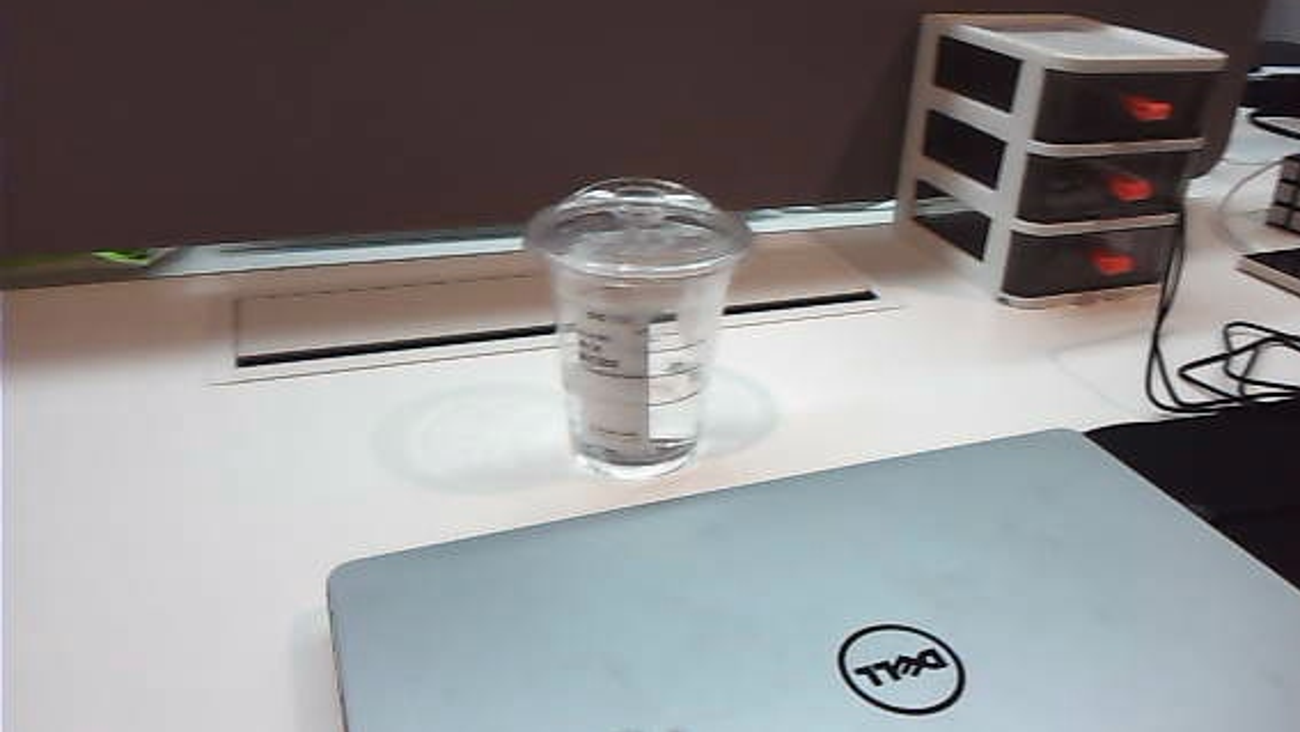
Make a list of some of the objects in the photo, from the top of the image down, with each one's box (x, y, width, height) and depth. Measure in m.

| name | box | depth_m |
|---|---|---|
| small plastic drawer organizer | [899, 14, 328, 291] | 0.632 |
| clear plastic cup | [525, 179, 227, 298] | 0.403 |

